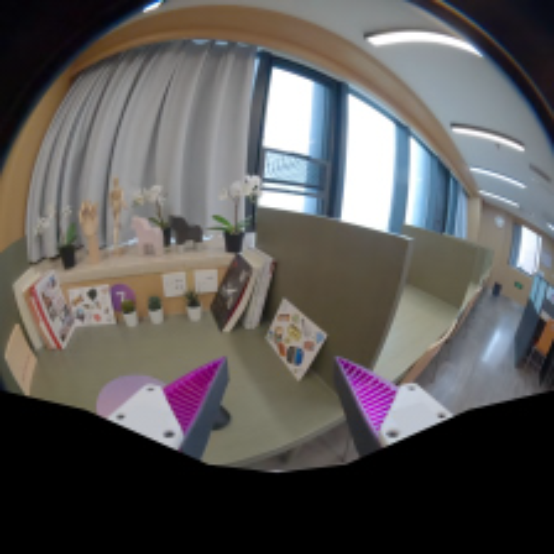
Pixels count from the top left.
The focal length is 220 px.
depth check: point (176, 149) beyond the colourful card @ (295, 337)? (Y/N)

Y.

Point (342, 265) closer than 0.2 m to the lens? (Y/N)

N.

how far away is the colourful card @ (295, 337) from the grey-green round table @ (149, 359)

43.2 cm.

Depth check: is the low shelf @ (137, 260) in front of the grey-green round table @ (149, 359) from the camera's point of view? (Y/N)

N.

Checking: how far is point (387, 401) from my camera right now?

8.4 cm.

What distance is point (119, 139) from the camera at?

67.8 cm.

